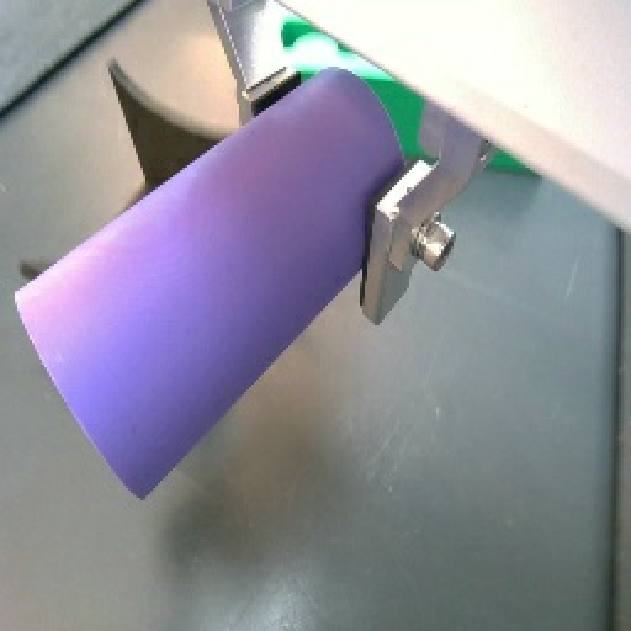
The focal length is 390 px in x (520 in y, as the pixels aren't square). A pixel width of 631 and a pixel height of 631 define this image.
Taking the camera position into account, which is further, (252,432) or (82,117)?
(82,117)

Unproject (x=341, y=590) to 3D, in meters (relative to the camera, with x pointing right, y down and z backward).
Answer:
(0.015, 0.095, -0.176)

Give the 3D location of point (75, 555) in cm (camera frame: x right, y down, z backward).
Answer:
(-11.3, 8.7, -18.4)

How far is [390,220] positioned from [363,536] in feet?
0.425

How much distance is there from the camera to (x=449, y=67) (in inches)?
2.49

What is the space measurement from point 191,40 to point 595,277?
15.63 inches

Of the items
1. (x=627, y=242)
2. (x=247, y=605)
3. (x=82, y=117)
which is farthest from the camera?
(x=82, y=117)

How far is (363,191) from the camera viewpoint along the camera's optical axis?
118mm

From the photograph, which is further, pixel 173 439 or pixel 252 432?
pixel 252 432

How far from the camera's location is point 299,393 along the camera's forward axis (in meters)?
0.220

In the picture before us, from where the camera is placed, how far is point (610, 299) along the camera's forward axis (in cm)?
24.5

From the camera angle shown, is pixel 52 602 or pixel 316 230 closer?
pixel 316 230

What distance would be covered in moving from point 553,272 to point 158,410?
0.857ft

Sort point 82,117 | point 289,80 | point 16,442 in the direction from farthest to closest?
1. point 82,117
2. point 16,442
3. point 289,80

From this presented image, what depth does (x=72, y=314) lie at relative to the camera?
0.285ft

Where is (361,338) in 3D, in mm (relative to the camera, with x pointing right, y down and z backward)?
(32, 11, -235)

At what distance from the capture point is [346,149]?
11.6cm

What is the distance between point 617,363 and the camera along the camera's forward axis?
0.224 m

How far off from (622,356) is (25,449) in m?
0.337

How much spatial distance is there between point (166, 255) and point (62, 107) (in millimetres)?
344

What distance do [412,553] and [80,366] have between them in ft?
0.524

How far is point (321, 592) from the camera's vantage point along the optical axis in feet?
0.577

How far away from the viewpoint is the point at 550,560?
7.06 inches
